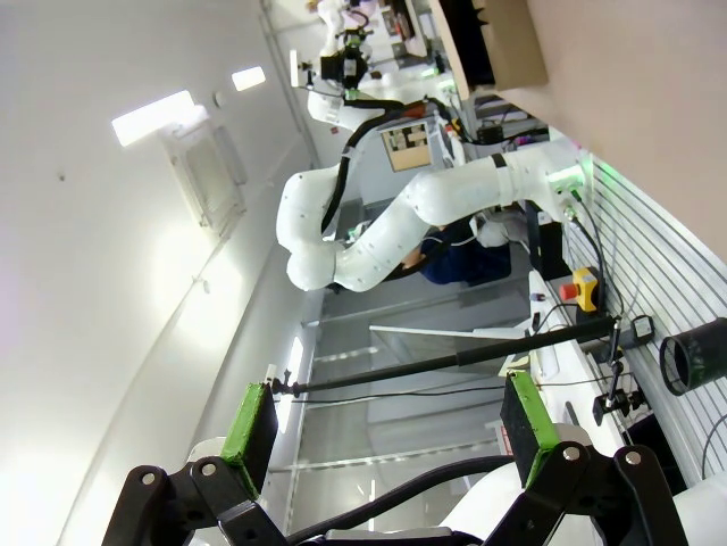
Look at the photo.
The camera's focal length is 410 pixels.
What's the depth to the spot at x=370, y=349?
The depth is 393.1 centimetres.

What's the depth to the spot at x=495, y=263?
The depth is 309.5 centimetres.

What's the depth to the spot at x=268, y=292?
The depth is 367.5 centimetres.

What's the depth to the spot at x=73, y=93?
The depth is 171.0 centimetres.

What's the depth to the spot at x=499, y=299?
The depth is 401.5 centimetres.

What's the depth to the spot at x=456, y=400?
The depth is 324.3 centimetres.

